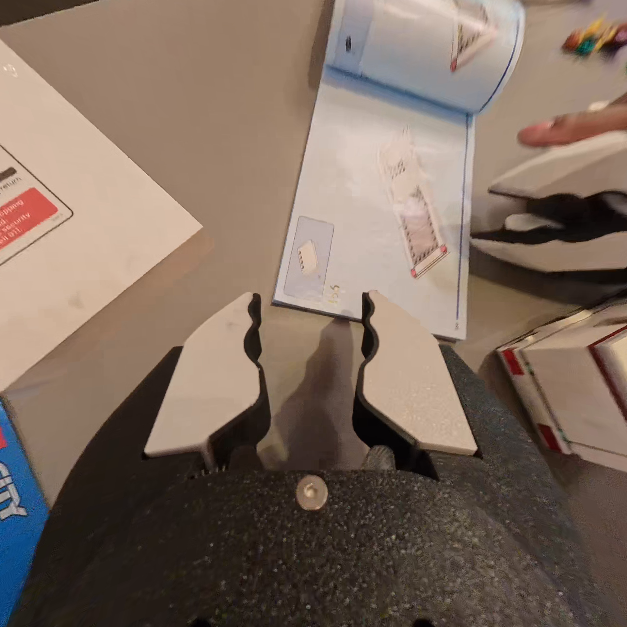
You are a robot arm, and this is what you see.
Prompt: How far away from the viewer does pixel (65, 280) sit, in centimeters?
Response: 14.3 centimeters

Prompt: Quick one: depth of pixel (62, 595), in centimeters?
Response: 4.1 centimeters

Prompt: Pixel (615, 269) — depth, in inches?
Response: 6.5 inches

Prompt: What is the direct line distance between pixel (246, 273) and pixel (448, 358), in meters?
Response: 0.121 meters

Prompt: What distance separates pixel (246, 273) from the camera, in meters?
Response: 0.162 meters

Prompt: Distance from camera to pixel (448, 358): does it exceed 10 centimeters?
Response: no

